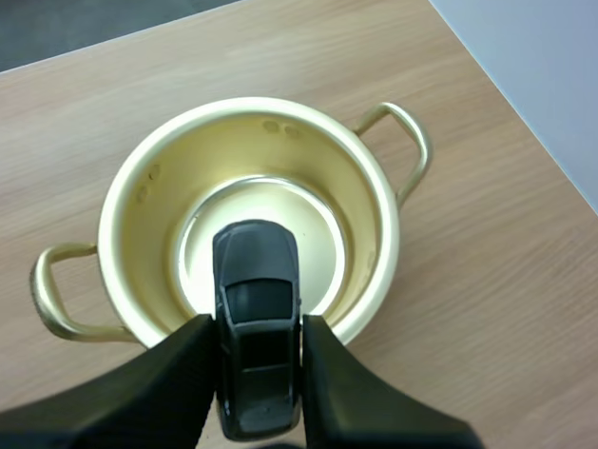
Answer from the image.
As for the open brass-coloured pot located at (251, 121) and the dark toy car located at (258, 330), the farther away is the open brass-coloured pot.
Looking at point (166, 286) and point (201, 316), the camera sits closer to point (201, 316).
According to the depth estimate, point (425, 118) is 0.315 m from the camera.
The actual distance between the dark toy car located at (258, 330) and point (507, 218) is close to 0.250 m.
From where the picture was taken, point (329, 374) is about 0.075 m away.
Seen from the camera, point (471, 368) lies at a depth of 0.242 m.
